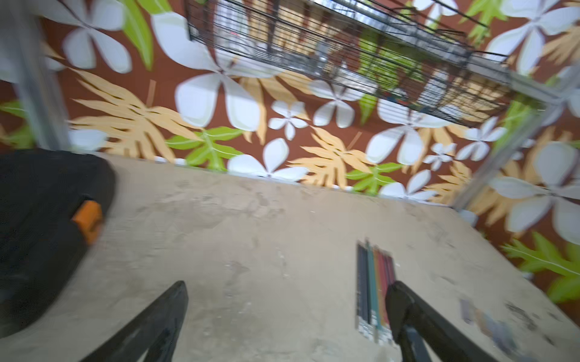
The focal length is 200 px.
> Is the black case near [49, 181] still farther away than 6 inches along the line the tool tip is pointing?
yes
> Can you confirm the orange latch lies to the right of the end effector?
no
> How far must the jaws travel forward to reach the level of the orange latch? No need to be exact. Write numbers in words.
six inches
> Need to know: does aligning with the black case require a leftward move of the jaws?
yes
